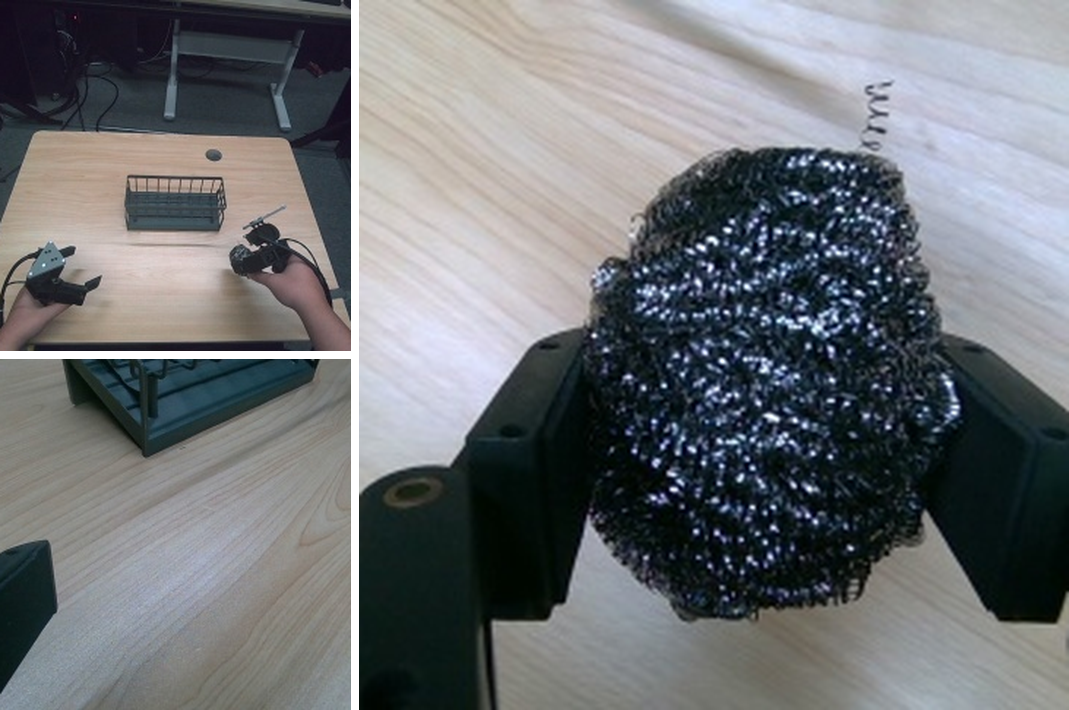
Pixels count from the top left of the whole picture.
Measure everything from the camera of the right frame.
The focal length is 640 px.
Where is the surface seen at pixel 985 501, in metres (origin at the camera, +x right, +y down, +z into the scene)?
(0.033, 0.018, 0.078)

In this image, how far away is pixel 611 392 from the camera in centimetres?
7.4

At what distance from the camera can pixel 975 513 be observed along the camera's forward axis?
80 mm

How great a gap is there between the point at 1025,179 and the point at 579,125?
0.366 feet

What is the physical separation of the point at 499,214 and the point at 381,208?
0.04m

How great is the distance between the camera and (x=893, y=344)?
72 millimetres

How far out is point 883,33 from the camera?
0.16 m

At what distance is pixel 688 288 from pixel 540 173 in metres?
0.11

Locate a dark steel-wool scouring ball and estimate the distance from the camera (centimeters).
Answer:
[762,380], 6.9 centimeters

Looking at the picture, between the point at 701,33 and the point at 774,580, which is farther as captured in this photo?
the point at 701,33

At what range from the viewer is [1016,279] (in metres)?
0.15

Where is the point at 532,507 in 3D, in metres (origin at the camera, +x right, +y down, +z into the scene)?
(-0.020, 0.017, 0.071)

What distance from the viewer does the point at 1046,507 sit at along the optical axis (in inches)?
2.87

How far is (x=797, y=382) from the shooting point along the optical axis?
6.9 cm

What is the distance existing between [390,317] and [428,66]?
0.227 feet

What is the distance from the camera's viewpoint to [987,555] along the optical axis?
0.08m
